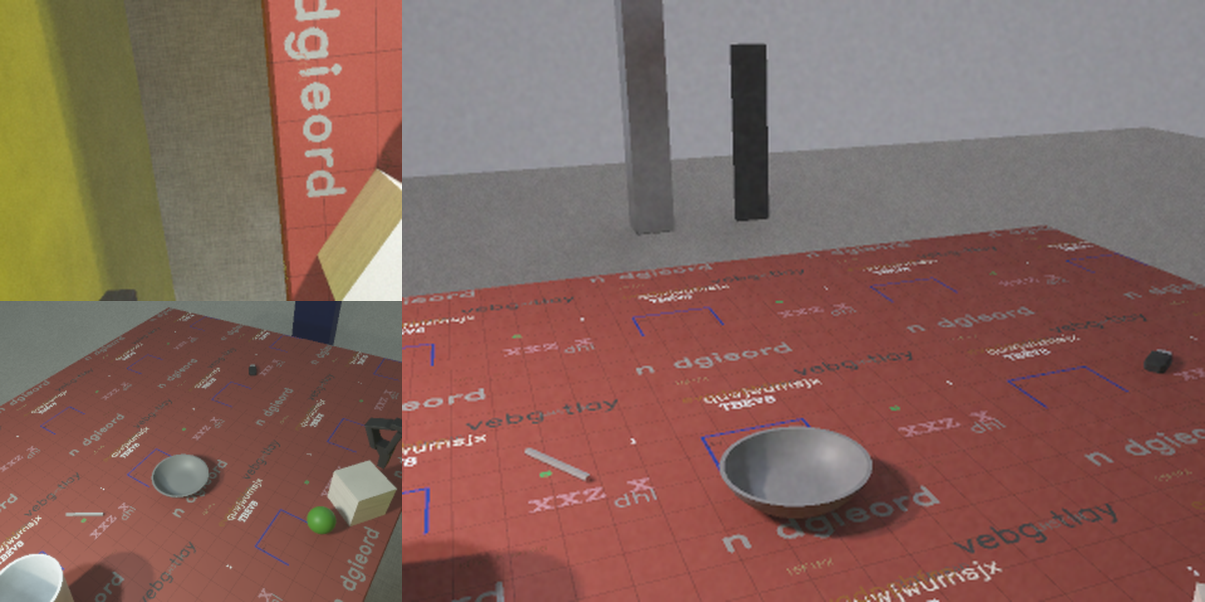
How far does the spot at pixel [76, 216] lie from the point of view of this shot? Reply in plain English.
The camera is 48.8 centimeters from the spot at pixel [76, 216].
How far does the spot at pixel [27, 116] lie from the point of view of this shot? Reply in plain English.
The camera is 41.8 centimeters from the spot at pixel [27, 116].
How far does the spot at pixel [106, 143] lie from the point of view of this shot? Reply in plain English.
The camera is 62.9 centimeters from the spot at pixel [106, 143].
